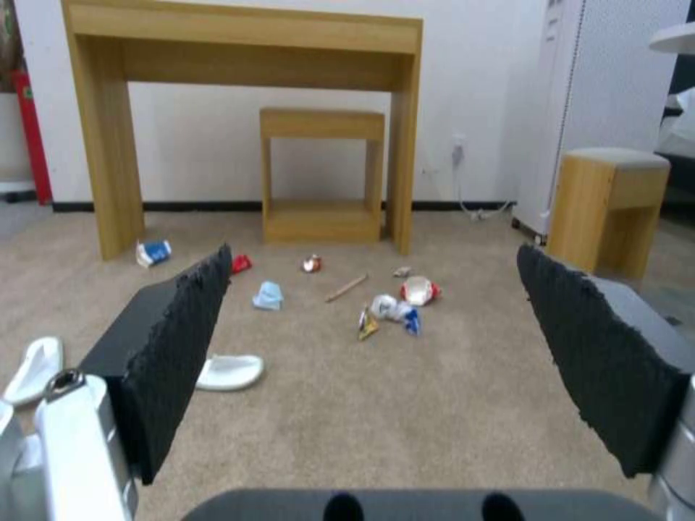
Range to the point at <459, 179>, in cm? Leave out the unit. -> 227.9
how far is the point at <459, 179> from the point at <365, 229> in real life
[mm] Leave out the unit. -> 873
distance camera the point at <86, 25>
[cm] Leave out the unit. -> 126.9
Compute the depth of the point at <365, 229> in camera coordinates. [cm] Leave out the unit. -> 176.7
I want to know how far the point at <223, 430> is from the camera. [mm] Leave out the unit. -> 784
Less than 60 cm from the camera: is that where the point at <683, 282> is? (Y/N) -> N
